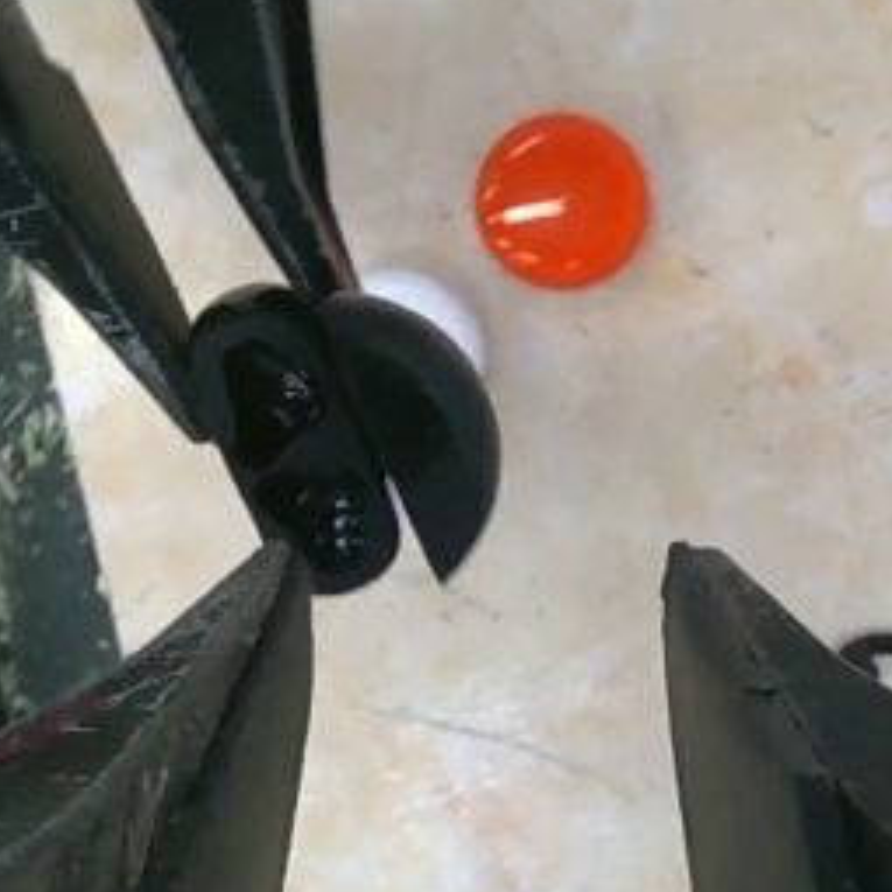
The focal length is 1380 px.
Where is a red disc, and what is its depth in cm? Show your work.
Location: (557, 180)
Edge pixels: (563, 113), (563, 288)
Apparent size = 288 - 113 = 175 px
Actual size ≈ 4.8 cm
Distance = focal length * actual size / apparent size = 1380 * 4.8 / 175 = 37.9 cm
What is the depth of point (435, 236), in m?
0.392
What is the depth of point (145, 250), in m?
0.205
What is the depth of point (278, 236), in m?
0.186
